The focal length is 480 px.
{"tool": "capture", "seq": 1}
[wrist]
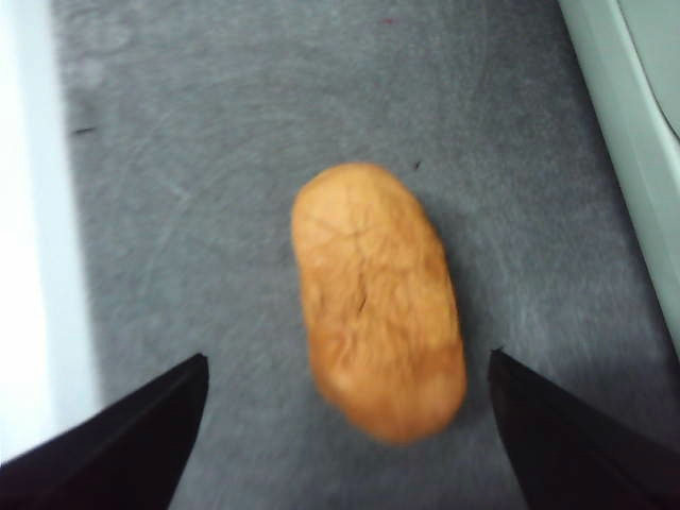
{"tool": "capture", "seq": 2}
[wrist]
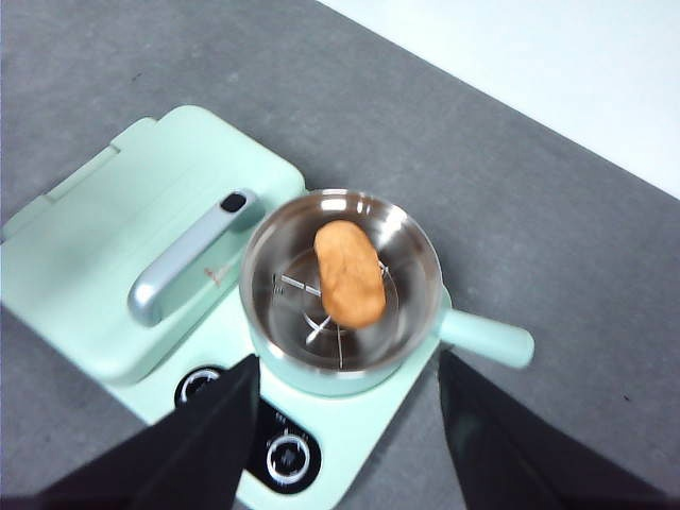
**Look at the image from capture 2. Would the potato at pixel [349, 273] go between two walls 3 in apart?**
yes

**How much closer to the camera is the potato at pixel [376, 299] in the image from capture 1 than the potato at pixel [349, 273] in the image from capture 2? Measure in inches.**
8.8 in

